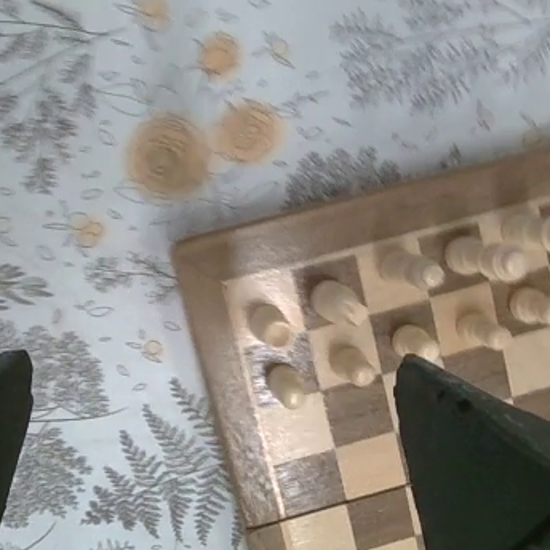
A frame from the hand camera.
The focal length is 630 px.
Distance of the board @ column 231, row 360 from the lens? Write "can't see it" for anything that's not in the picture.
29.2 cm

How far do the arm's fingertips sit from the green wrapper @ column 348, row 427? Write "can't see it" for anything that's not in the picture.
can't see it

